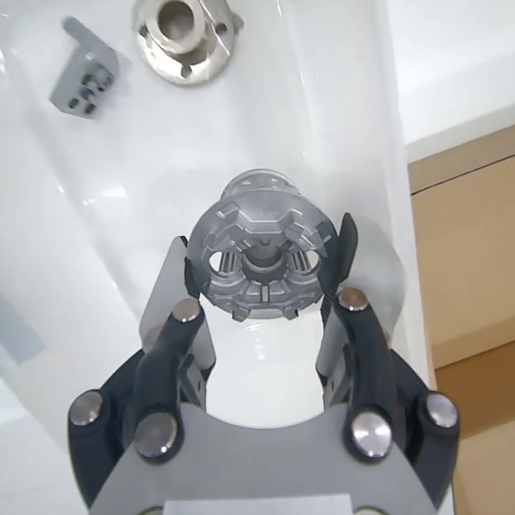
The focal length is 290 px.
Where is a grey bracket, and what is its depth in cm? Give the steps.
Pixel: (90, 72)
Opposite edges: (79, 116), (93, 33)
Apparent size = sqrt((93 - 79)^2 + (116 - 33)^2) = 84 px
Real size ≈ 5.1 cm
Distance = focal length * real size / apparent size = 290 * 5.1 / 84 = 17.6 cm
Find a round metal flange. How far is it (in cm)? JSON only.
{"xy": [183, 23], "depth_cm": 15.8}
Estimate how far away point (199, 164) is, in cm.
19.7
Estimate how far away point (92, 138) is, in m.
0.186
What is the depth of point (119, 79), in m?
0.175
